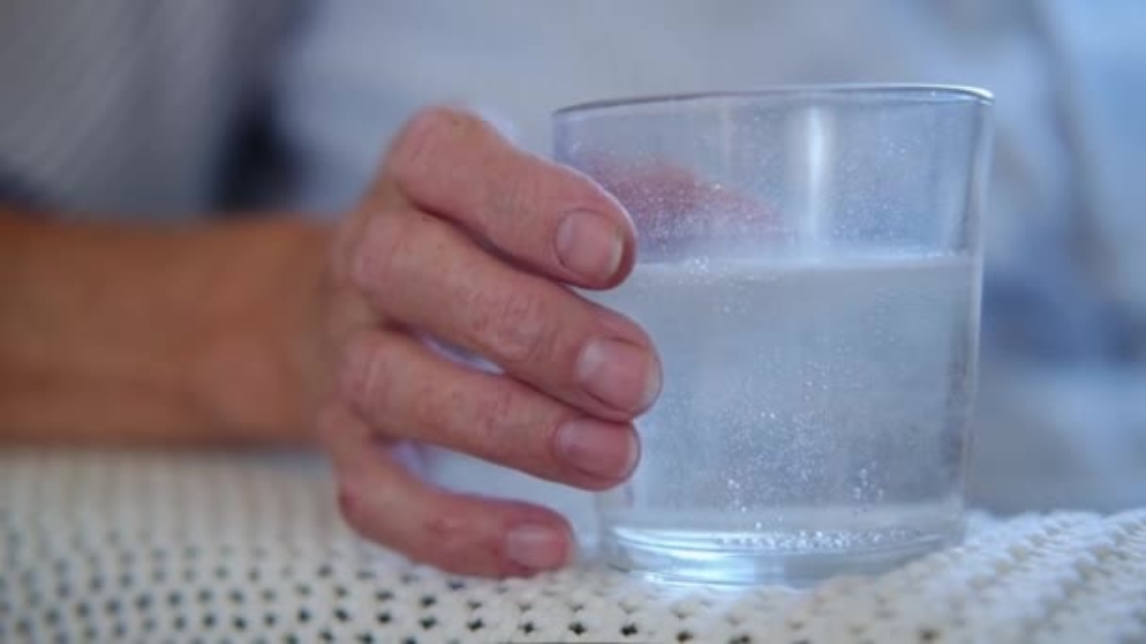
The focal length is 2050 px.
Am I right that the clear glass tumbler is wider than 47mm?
yep
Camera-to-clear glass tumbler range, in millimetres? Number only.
369
